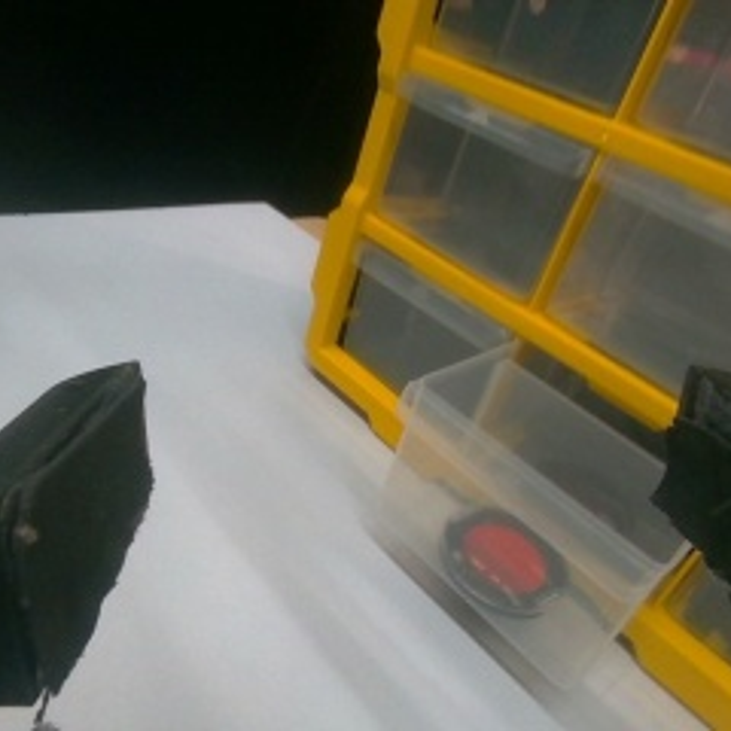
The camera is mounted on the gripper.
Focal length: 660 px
Prompt: distance from camera to the red disc in centimeters? Tell me briefly.
Response: Maybe 26.7 centimetres.

Prompt: To grasp the drawer, what opening width is needed in centimeters? Tell me briefly.
Response: 10.9 centimetres wide.

Prompt: What's the depth to the drawer in centimeters? Tell me briefly.
Response: Roughly 24.4 centimetres.

